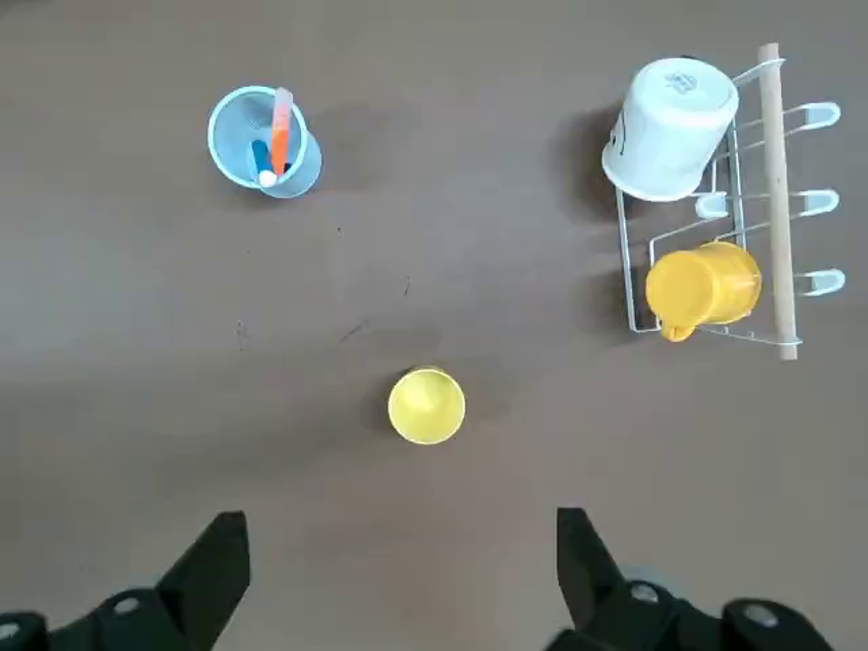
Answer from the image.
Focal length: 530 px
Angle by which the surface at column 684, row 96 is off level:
33 deg
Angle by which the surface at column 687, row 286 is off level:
54 deg
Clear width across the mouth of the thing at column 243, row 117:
8.0 centimeters
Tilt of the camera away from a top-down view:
6 deg
